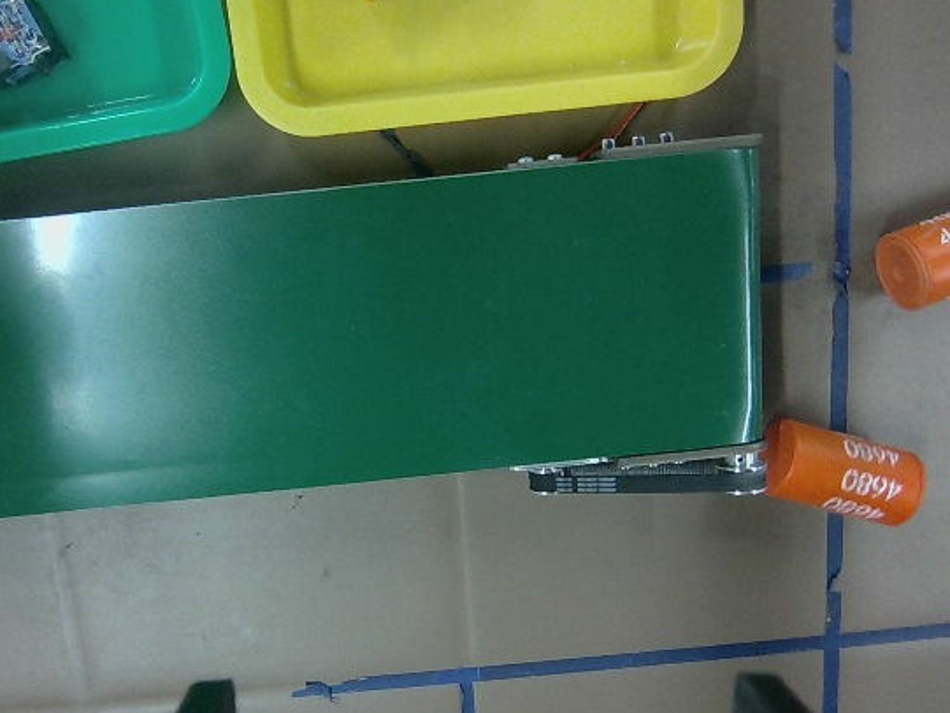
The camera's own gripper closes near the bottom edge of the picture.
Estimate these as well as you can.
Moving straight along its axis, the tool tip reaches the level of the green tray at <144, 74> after 12.0 inches.
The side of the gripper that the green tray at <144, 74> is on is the left.
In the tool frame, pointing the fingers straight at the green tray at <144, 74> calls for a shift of 6.4 inches left and 8.2 inches up.
